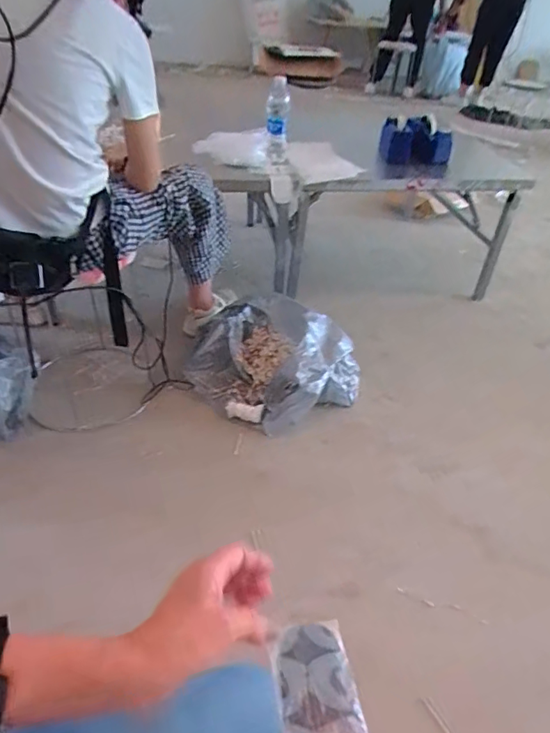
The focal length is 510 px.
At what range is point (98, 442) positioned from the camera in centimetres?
125.8

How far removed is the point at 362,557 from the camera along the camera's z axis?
3.441 ft

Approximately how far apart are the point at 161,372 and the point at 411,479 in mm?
714

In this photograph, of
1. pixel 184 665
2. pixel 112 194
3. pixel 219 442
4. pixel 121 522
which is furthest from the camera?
pixel 219 442

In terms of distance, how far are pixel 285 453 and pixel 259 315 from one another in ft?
1.47

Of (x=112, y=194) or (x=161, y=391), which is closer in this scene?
(x=112, y=194)

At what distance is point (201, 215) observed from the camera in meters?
1.28

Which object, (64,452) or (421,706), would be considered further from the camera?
(64,452)

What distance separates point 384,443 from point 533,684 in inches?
22.15

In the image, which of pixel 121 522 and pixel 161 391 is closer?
pixel 121 522

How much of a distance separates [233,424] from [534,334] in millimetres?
1057

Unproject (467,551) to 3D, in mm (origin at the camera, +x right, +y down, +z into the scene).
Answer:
(412, 396, 1080)

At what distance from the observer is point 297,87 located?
2249mm

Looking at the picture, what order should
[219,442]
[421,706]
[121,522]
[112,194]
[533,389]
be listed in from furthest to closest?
[533,389]
[219,442]
[121,522]
[112,194]
[421,706]

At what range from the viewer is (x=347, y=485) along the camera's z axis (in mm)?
1172

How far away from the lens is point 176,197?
118.1 centimetres

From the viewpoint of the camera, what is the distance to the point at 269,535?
996 millimetres

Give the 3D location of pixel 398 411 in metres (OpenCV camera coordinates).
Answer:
(0.335, 0.123, 1.375)

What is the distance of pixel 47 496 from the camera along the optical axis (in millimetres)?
1133

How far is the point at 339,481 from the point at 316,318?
47.1cm

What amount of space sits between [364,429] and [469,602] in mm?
464

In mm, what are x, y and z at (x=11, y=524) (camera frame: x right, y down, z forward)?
(-567, 340, 1087)

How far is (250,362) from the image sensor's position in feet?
4.73
